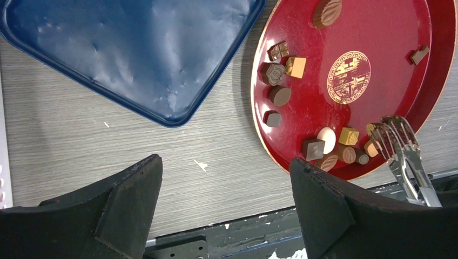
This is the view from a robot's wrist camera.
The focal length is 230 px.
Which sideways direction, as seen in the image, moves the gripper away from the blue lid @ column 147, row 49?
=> Right.
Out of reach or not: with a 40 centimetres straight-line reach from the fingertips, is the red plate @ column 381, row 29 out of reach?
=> No.
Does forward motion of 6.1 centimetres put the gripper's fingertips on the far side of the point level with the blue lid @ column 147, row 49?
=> No.
